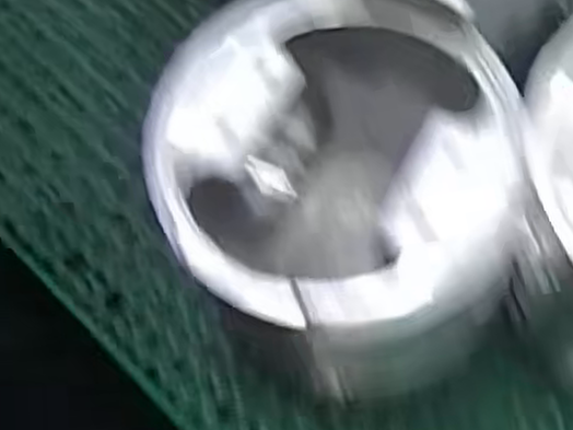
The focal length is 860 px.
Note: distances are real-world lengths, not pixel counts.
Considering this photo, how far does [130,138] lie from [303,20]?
0.128m

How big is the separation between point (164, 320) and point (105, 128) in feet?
0.282

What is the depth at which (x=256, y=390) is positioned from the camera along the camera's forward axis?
30.4 centimetres

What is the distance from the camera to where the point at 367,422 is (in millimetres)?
295

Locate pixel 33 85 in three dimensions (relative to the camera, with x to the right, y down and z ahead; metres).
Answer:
(-0.103, -0.053, 0.366)

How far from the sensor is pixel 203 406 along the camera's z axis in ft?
0.999

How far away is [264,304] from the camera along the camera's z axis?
0.199 metres

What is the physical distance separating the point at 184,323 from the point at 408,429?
8.8 cm

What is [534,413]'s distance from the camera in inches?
11.29

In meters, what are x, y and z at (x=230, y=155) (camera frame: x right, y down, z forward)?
(-0.015, -0.016, 0.236)

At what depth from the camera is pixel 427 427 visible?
0.957ft

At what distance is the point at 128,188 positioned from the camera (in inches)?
13.52

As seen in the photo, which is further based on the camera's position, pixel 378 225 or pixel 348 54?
pixel 348 54

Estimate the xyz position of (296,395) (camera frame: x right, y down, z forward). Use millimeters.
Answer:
(4, 62, 300)

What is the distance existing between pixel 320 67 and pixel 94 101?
0.128 metres

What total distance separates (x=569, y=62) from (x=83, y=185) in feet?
0.640

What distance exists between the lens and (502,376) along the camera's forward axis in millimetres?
291

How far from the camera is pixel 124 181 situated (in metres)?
0.346

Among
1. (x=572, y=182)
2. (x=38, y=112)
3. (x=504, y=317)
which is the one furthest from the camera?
(x=38, y=112)

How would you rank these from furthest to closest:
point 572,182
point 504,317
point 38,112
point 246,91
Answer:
point 38,112 → point 504,317 → point 246,91 → point 572,182

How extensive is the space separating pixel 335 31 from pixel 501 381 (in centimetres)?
13.3

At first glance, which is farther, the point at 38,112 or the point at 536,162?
the point at 38,112

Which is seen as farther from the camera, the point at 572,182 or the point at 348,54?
the point at 348,54
